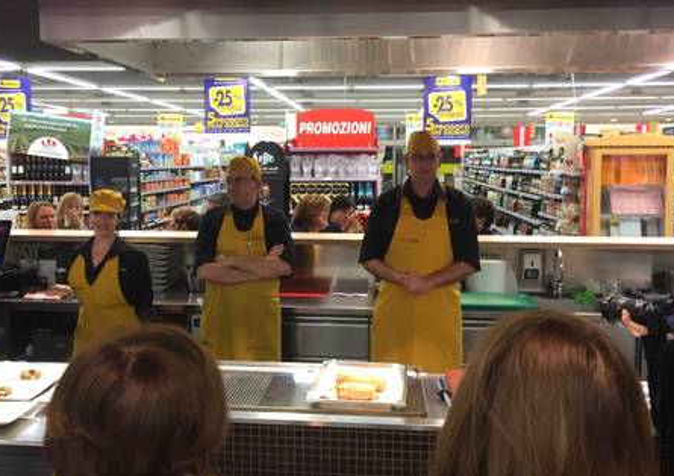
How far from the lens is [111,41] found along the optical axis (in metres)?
2.66

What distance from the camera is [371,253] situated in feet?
12.5

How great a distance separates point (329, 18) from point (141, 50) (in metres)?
1.19

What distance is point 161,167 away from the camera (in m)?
13.5

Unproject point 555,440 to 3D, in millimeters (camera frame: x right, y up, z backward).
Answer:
(300, -279, -961)

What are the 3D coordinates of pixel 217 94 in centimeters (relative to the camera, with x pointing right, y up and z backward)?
(-230, 275, -1288)

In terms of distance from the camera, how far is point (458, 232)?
3777 mm

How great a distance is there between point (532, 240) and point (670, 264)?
99 centimetres

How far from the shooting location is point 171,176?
14.8 m

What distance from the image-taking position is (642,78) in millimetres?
13552

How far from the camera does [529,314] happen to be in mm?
1133

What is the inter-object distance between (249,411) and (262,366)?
1.96ft

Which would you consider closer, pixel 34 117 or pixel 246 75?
pixel 246 75

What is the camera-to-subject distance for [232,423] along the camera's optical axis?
2.03 metres

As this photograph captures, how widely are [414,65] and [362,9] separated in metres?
1.09

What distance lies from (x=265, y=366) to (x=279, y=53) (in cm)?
173

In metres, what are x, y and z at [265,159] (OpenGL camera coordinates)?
(-0.88, 0.96, -8.27)

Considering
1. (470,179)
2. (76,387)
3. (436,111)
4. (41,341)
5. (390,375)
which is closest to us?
(76,387)

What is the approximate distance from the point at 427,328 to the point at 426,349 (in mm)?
118

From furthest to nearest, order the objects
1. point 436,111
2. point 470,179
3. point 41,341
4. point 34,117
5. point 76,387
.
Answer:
point 470,179 > point 436,111 > point 34,117 > point 41,341 > point 76,387

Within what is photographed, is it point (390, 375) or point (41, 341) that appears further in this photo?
point (41, 341)

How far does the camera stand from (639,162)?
25.5 feet

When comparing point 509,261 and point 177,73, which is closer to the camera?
point 177,73
